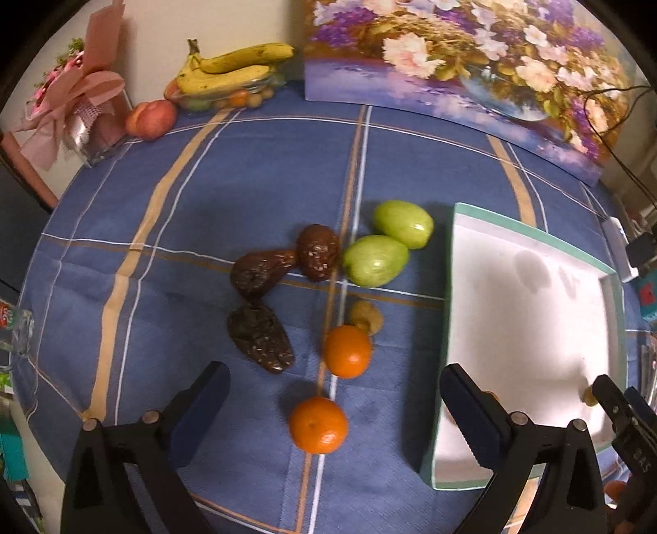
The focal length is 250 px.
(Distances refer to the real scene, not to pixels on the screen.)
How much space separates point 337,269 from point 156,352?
17.4cm

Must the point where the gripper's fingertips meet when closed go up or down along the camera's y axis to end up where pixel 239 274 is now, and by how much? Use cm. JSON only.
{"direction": "up", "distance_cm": 4.5}

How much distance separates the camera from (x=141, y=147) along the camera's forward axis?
0.954 feet

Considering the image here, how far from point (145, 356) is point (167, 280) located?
0.242 feet

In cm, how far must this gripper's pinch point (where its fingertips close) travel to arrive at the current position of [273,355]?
5.0

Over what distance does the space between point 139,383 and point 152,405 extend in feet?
0.081

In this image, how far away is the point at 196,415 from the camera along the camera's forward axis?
70 millimetres

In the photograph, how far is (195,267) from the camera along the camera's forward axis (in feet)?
0.668

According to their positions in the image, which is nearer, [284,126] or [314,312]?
[314,312]

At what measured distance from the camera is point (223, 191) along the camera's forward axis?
23.4 cm

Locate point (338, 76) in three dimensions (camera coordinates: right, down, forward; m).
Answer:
(0.009, -0.305, 0.267)

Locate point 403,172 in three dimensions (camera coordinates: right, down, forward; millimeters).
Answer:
(75, -122, 239)

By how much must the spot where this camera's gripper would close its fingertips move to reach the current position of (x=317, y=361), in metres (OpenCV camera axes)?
(-0.010, 0.018, 0.047)

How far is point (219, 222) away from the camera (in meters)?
0.220

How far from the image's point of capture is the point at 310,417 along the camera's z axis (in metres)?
0.139

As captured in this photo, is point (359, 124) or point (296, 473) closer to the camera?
point (296, 473)

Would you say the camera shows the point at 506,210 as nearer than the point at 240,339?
No

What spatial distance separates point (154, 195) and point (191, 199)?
0.226ft

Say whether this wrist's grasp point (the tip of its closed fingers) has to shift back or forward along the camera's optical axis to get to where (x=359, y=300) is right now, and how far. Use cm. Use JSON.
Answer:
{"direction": "forward", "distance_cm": 5.2}

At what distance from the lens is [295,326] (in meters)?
0.187

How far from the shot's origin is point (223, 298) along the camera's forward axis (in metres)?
0.193

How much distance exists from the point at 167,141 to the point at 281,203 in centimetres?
27.0

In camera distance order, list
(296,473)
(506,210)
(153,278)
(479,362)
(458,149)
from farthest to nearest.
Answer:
(458,149), (506,210), (153,278), (479,362), (296,473)

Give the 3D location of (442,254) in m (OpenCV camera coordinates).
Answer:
(0.097, -0.030, 0.208)

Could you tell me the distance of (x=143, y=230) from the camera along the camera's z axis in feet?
0.725

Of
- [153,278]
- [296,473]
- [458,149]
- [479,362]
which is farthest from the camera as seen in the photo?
[458,149]

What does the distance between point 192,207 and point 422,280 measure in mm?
238
